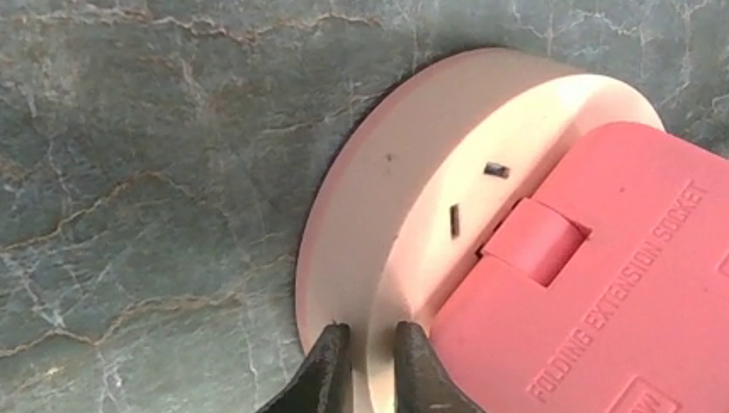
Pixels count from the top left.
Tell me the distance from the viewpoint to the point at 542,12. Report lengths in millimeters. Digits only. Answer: 185
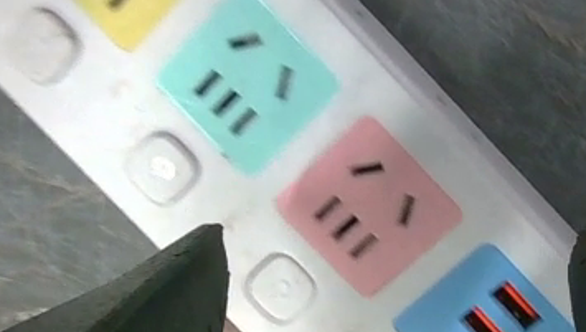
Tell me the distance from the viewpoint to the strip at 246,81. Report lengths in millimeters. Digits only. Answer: 174
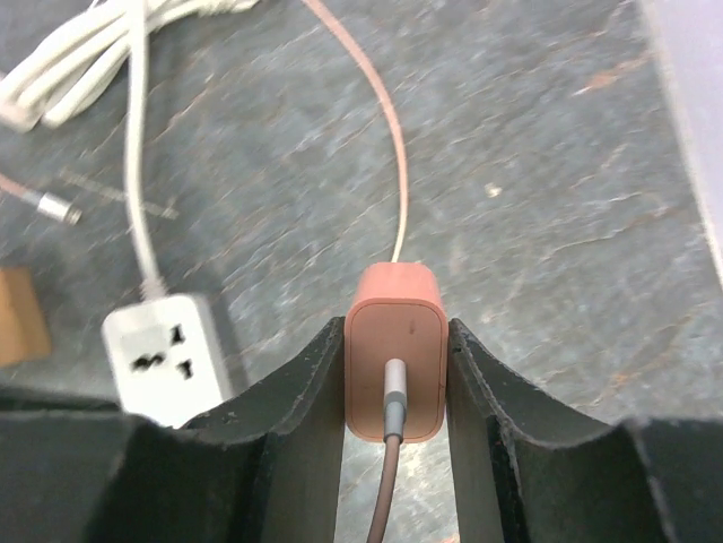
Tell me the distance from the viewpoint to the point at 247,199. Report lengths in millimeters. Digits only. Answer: 308
